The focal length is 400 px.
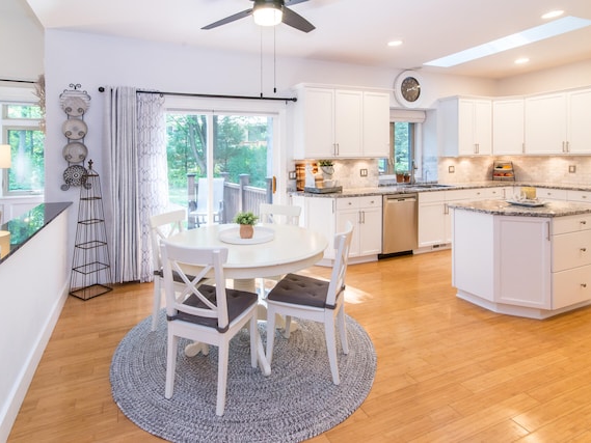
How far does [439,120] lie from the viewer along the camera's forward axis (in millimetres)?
6468

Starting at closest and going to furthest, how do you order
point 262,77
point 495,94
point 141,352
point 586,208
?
point 141,352 → point 586,208 → point 262,77 → point 495,94

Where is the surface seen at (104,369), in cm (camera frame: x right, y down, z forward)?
(-123, 96, 258)

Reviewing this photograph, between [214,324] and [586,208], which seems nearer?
[214,324]

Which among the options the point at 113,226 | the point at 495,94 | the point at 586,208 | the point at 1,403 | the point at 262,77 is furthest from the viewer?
the point at 495,94

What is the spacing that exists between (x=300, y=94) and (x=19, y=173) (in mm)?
4241

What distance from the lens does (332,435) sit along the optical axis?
77.2 inches

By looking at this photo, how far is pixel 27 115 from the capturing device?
582 centimetres

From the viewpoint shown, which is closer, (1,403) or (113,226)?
(1,403)

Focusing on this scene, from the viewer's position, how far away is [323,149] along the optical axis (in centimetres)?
528

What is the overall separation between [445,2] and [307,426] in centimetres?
356

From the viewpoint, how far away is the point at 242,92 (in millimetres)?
4987

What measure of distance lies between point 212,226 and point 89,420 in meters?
1.73

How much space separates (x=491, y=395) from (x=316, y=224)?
3.18 meters

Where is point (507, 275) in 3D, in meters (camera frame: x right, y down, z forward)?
(1.78, 0.46, 3.43)

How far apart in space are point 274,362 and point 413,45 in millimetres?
4056

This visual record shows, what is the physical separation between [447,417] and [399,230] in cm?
357

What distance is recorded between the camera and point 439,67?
6.11 metres

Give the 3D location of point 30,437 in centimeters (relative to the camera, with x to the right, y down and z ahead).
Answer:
(-128, 105, 194)

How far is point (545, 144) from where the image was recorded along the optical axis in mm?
6098

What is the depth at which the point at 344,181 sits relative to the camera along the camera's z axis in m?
5.82

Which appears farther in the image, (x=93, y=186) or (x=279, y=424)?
(x=93, y=186)

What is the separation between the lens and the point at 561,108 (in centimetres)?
584
